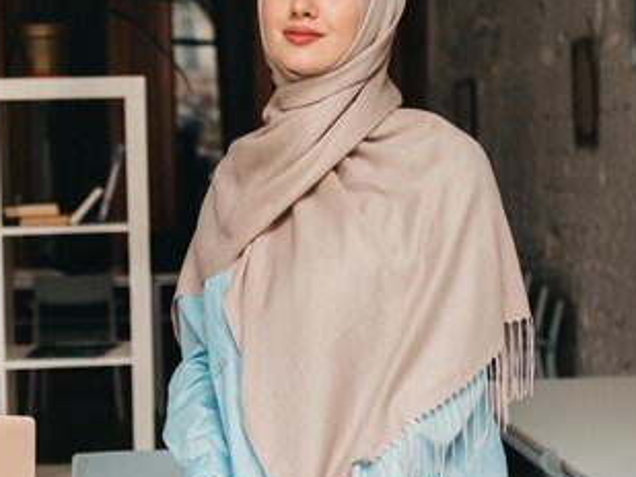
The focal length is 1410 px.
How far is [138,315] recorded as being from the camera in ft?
14.3

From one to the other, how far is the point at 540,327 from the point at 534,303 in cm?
22

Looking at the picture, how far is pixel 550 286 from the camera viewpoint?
6380 mm

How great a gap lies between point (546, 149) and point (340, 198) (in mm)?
4486

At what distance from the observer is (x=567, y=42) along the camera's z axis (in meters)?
6.13

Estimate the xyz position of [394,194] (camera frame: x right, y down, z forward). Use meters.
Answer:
(0.11, -0.07, 2.09)

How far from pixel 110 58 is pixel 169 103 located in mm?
457

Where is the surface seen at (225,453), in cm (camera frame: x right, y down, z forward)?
(-14, 33, 217)

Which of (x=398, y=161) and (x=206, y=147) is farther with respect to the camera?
(x=206, y=147)

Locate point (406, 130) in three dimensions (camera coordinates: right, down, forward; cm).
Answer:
(13, -16, 215)

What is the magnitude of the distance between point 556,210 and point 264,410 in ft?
14.4

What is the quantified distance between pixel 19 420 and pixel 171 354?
6.18m

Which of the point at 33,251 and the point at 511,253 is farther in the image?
the point at 33,251

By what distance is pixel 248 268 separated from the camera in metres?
2.17

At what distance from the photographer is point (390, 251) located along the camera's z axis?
207cm

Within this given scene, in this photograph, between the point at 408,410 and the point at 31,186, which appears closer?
the point at 408,410

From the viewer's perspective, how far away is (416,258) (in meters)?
2.06

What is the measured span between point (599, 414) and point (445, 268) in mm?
1720

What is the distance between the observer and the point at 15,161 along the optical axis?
8.36 m

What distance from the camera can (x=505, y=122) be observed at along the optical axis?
7.22 m

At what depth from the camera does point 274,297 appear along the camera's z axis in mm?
2120
